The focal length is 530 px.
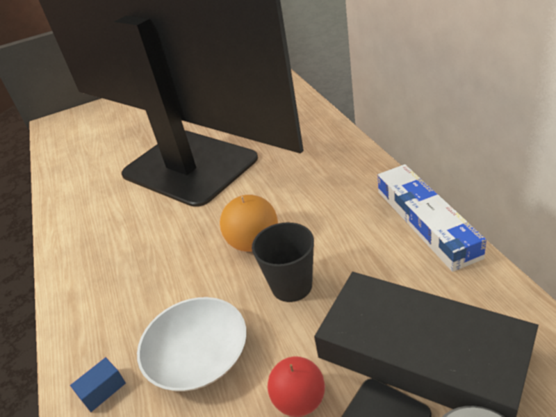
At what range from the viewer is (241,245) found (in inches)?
28.68

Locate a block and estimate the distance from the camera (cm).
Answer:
(98, 384), 59.6 cm

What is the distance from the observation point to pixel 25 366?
1.65 metres

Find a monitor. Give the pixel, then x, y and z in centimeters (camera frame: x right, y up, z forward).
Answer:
(187, 81), at (-14.0, 19.5, 81.0)

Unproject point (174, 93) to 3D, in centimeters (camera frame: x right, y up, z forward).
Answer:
(-16.8, 18.6, 85.0)

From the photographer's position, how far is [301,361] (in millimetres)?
548

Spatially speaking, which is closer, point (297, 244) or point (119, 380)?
point (119, 380)

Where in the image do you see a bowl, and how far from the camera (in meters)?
(192, 344), 0.648 meters

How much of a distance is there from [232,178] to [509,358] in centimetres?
52.7

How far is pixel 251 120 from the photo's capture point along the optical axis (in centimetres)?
77.1

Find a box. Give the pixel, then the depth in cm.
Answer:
(428,345), 55.0 cm

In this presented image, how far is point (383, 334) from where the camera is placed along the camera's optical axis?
569 mm

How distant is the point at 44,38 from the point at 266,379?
0.93 meters

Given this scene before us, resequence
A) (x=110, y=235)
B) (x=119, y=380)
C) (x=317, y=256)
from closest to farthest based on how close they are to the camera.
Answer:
(x=119, y=380), (x=317, y=256), (x=110, y=235)

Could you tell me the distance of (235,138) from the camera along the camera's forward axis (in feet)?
3.34

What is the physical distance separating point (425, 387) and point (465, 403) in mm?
40

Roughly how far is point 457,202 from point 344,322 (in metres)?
0.73

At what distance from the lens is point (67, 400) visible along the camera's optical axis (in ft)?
2.03

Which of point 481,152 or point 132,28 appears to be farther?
point 481,152

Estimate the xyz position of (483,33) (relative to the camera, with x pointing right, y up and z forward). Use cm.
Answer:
(36.4, 31.1, 93.2)

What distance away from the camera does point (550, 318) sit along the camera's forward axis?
59.9 cm
